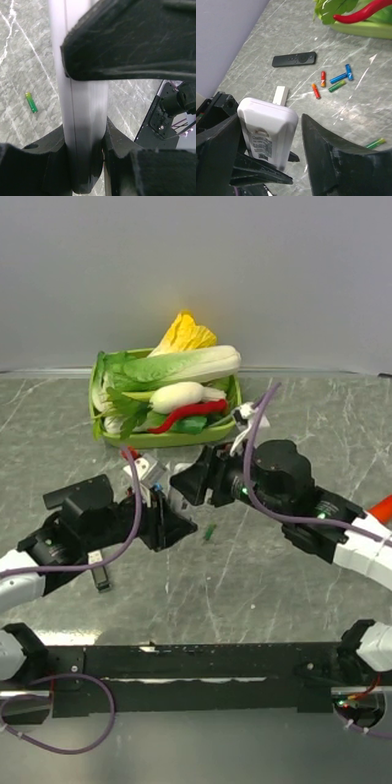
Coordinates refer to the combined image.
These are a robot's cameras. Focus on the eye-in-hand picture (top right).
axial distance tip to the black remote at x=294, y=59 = 13 inches
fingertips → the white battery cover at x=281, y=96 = 12 inches
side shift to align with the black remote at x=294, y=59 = Right by 2 inches
